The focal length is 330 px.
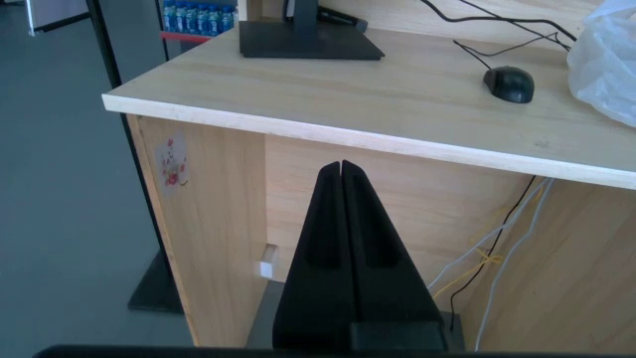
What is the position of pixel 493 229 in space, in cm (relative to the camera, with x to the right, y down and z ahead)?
(54.7, 13.7, 96.0)

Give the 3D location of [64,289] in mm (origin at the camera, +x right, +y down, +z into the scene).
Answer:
(-916, 394, 1197)

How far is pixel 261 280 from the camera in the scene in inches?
45.69

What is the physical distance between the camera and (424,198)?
3.138 feet

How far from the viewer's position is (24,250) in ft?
4.279

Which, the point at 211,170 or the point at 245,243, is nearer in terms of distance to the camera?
the point at 211,170

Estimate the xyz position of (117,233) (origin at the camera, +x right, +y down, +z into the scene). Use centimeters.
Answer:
(-82.6, 21.2, 137.9)

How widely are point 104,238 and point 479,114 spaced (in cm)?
148.2

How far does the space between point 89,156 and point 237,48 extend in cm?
157.8

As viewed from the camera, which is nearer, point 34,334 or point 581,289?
point 581,289

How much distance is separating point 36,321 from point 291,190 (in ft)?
3.289

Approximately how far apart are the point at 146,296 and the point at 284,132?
108.9 centimetres

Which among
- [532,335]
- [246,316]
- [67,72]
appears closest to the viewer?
[532,335]

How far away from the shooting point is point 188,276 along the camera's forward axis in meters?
0.574

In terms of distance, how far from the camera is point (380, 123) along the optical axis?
0.347 metres

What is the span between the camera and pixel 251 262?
3.223 ft

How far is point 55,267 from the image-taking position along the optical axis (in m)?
1.258

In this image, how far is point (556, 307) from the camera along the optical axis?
0.726 metres

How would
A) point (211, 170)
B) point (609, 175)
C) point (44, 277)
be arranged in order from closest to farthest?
point (609, 175) → point (211, 170) → point (44, 277)

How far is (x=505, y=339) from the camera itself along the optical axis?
2.947 ft

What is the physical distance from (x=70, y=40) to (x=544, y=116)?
10.586 feet

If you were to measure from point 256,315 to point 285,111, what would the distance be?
3.275 ft

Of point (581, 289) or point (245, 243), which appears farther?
point (245, 243)
